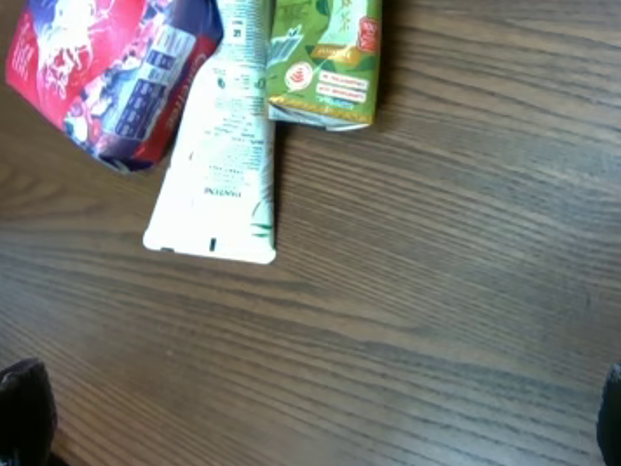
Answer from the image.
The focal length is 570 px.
Operator: If a spotlight crossed the photo starting at the right edge, would it light the cream tube after or before lighting the centre?
Robot: After.
Operator: To set a sponge in the same half of the image as the cream tube, should the robot put it in the right or left half?
Robot: Left.
Operator: If the packet at (121, 30) is the target, which direction of camera turn would correct the aim, left or right?
Robot: Left.
